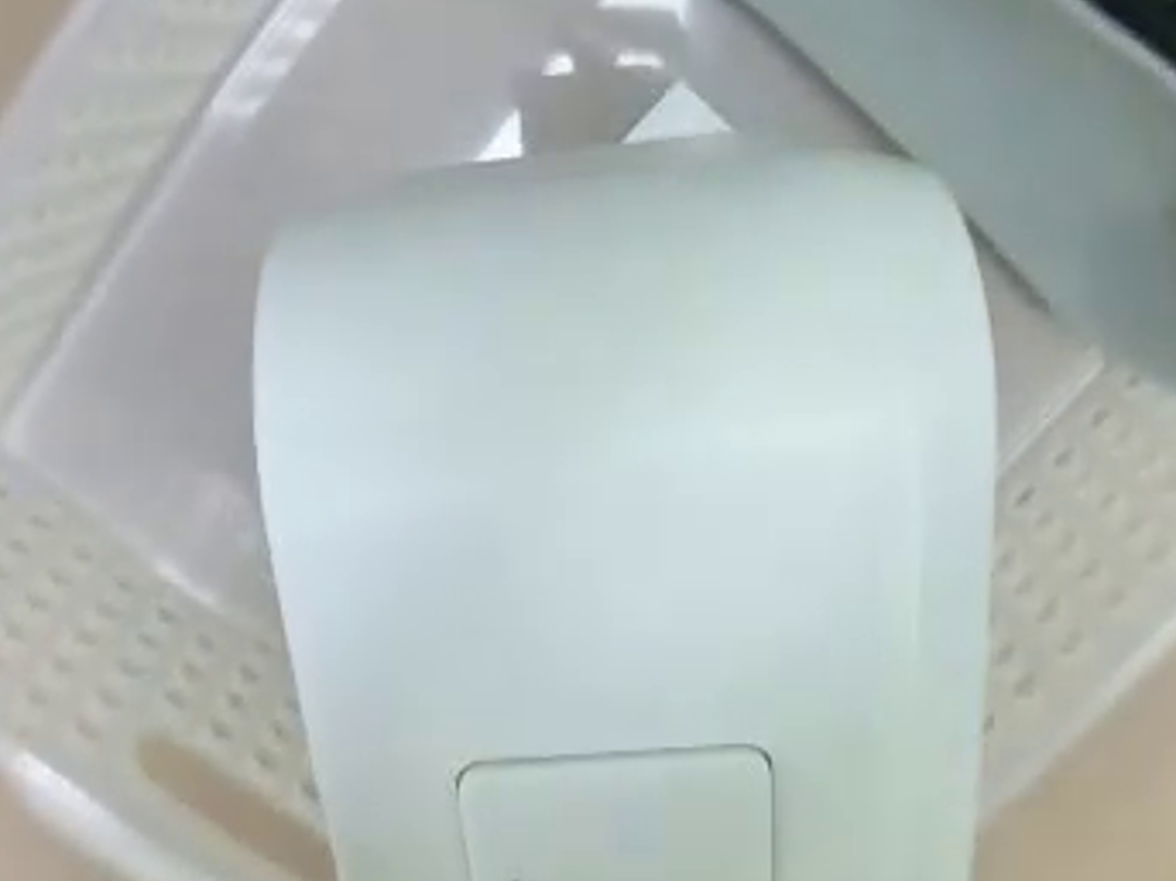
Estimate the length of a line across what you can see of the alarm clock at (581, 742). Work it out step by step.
True span ≈ 4.5 cm
Opposite edges: (314, 755), (978, 725)
Span in the image = √((978 - 314)² + (755 - 725)²) = 665 px
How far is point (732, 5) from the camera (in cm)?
24.2
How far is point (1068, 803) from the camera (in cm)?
31.5
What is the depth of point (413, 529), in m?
0.077
